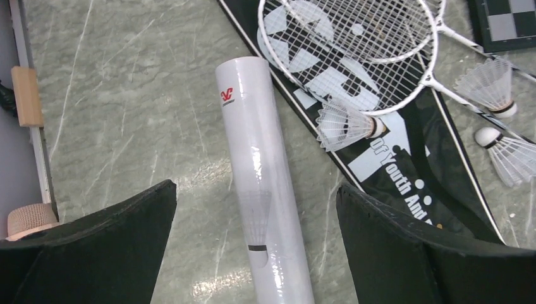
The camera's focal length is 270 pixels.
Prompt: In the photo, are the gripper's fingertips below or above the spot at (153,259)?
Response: Above.

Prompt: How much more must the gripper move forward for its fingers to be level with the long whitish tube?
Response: 0.092 m.

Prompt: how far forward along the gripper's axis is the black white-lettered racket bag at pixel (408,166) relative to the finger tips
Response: 0.131 m.

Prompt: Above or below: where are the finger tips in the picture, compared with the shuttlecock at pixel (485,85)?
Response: Below.

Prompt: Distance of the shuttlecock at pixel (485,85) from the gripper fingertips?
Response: 0.387 m.

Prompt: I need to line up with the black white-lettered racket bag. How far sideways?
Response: 0.189 m right.

